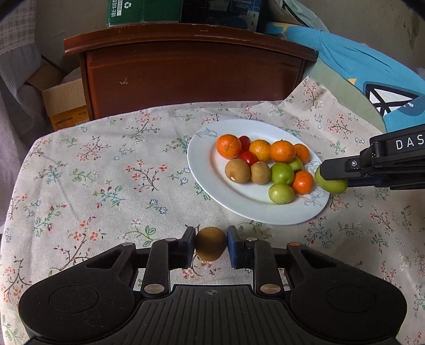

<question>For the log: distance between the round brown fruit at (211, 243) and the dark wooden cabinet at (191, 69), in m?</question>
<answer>0.294 m or so.</answer>
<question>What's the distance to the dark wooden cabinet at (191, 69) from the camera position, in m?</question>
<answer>Looks like 0.301 m.</answer>
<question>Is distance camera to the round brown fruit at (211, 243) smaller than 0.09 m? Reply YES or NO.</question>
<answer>NO</answer>
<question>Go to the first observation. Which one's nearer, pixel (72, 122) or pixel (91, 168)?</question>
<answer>Going with pixel (91, 168).</answer>
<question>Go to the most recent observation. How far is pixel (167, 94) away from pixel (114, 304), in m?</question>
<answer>It's about 0.341 m.</answer>
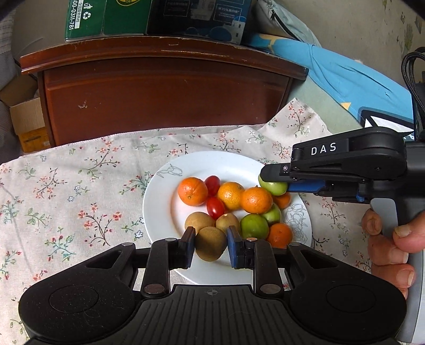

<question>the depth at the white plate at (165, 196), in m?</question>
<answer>0.218 m, roughly.</answer>
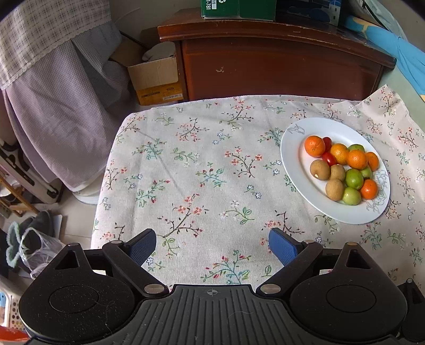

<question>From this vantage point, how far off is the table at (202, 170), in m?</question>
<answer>0.277 m, roughly.</answer>
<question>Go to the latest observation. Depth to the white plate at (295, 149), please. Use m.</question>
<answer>Estimated at 0.277 m.</answer>
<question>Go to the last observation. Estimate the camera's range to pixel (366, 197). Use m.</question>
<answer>It's 0.220 m away.</answer>
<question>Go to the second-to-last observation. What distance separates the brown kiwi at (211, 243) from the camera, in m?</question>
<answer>About 0.136 m.</answer>
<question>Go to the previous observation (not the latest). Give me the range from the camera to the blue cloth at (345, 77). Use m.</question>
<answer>0.249 m, roughly.</answer>
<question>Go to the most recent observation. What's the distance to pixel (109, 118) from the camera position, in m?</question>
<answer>Estimated at 0.428 m.</answer>
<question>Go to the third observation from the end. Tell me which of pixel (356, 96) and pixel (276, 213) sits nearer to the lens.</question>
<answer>Pixel (276, 213), it seems.</answer>
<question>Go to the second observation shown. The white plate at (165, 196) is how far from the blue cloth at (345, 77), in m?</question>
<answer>About 0.346 m.</answer>
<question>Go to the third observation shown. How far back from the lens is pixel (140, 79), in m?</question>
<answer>Its depth is about 0.421 m.</answer>
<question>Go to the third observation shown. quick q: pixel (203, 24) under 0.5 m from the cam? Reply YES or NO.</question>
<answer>YES</answer>
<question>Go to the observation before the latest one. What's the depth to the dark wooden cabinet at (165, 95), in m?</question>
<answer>Depth: 0.276 m.</answer>
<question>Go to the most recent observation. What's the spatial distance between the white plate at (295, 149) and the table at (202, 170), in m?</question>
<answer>approx 0.142 m</answer>
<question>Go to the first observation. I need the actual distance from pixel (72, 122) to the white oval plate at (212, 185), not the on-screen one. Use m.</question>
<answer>Best guess: 0.426 m.</answer>
